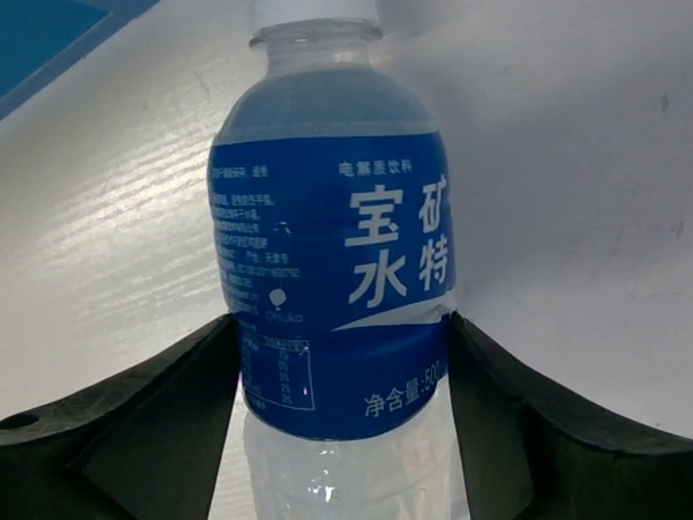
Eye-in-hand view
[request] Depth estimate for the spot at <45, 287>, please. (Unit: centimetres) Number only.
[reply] 19.1
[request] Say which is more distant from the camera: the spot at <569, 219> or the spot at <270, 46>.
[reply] spot at <569, 219>
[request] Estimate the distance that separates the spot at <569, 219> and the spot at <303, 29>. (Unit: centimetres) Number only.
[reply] 10.0
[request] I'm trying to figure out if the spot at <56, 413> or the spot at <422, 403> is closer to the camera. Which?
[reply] spot at <56, 413>
